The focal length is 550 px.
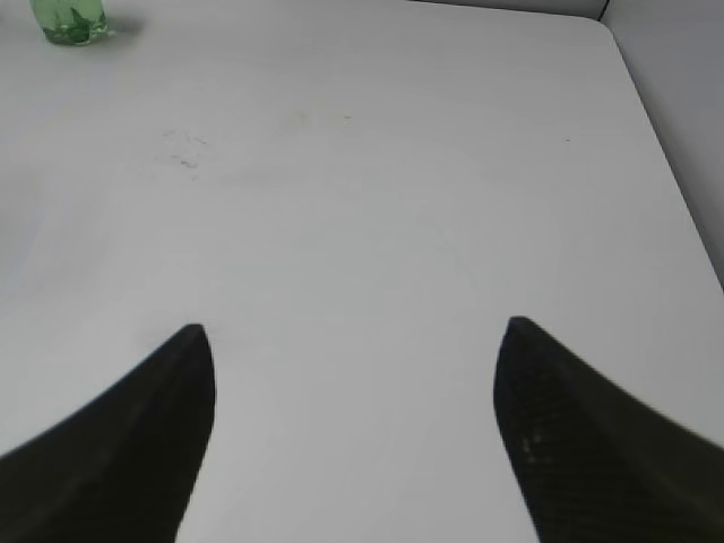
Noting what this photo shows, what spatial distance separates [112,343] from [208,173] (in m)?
0.153

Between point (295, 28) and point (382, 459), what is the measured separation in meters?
0.445

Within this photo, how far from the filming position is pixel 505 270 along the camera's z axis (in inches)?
15.32

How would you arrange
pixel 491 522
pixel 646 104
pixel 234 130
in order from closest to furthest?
pixel 491 522, pixel 234 130, pixel 646 104

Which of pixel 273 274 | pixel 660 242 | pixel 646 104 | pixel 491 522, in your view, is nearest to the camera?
pixel 491 522

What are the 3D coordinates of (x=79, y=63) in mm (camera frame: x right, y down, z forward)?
(-259, -170, 510)

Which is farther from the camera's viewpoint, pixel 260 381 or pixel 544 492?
pixel 260 381

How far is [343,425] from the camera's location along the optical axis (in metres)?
0.312

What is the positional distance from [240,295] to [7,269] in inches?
5.98

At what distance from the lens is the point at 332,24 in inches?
23.05

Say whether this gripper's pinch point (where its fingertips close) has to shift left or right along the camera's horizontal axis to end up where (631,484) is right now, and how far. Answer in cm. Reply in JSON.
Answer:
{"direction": "right", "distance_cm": 3.5}

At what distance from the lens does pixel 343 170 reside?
44.5cm

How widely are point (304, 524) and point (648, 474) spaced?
24.7 cm

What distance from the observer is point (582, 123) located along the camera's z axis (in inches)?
19.81

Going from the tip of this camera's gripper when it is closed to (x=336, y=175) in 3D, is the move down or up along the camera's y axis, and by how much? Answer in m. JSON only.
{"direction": "up", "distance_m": 0.085}

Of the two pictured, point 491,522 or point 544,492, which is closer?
point 544,492

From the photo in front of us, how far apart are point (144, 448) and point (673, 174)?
0.483 m

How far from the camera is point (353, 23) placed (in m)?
0.589

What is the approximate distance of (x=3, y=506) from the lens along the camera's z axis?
61 millimetres

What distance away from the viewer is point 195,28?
561 millimetres

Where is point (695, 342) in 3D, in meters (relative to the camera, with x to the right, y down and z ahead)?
(0.214, 0.059, 0.363)

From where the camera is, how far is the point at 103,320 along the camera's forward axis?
0.344 metres

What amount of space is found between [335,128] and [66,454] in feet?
1.400

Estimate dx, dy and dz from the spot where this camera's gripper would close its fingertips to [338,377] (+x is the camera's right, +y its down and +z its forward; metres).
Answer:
(-0.014, 0.050, 0.208)

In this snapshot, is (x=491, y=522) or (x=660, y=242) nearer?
(x=491, y=522)

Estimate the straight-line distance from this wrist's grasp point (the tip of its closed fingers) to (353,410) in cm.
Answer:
20.7

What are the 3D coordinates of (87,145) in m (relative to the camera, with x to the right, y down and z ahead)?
(-0.219, -0.084, 0.443)
